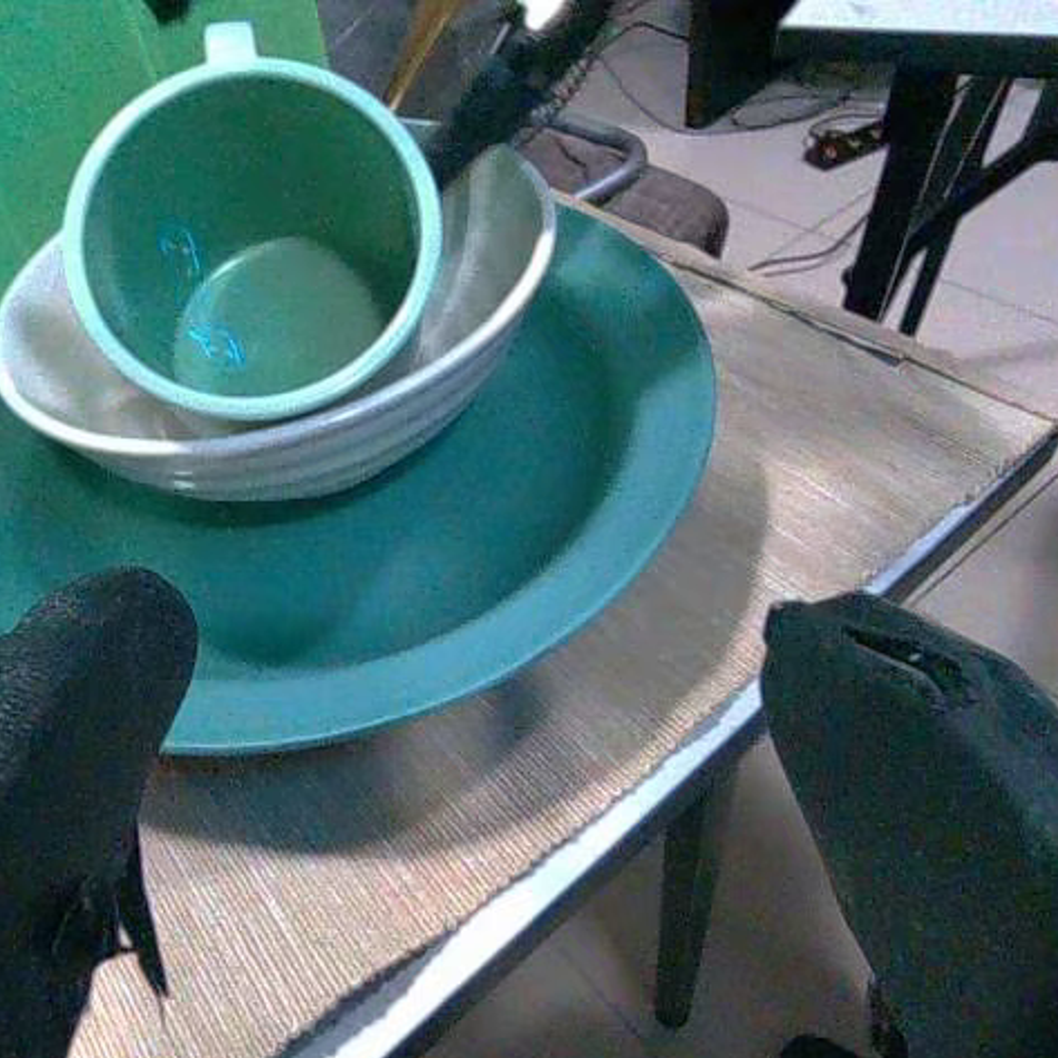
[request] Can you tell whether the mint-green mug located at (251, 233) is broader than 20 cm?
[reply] No.
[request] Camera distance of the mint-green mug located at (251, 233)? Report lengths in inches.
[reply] 10
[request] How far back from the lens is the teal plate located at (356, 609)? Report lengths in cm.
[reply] 24
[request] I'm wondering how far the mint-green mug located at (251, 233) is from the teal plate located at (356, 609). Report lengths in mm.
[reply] 105
